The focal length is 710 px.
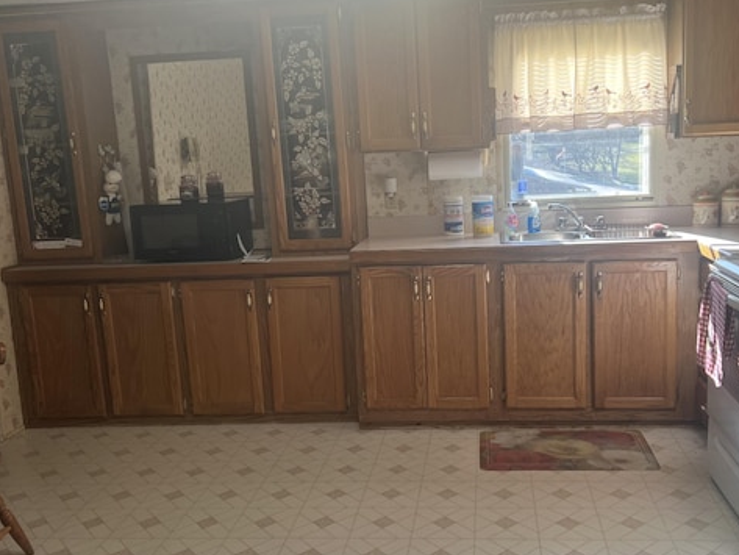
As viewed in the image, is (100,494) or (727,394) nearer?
(727,394)

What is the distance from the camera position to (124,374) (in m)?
3.92

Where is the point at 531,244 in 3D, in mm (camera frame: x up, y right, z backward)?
(158, 784, -3392)

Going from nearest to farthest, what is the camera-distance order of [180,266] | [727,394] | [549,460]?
[727,394] → [549,460] → [180,266]

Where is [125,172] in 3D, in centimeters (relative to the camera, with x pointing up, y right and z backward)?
(60, -140, -422)

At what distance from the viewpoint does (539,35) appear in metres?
3.71

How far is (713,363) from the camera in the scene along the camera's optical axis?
8.92 ft

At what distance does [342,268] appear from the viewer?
3.66 meters

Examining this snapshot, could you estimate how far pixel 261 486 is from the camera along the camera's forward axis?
3.16 metres

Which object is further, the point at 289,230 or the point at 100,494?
the point at 289,230

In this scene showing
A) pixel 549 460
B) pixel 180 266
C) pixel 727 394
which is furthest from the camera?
pixel 180 266

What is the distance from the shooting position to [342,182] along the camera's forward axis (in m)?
3.76

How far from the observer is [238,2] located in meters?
3.67

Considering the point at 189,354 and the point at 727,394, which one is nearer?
the point at 727,394

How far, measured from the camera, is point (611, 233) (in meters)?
3.71

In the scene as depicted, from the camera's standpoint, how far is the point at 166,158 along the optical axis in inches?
163

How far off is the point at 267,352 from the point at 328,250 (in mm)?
621

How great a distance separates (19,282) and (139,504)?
1.51 metres

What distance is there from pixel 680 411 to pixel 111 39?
365 cm

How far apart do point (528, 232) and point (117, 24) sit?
8.02ft

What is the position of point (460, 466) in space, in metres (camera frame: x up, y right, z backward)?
(-0.85, 0.41, -3.19)

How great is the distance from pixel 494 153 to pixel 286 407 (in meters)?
1.77

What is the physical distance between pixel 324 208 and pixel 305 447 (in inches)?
48.5
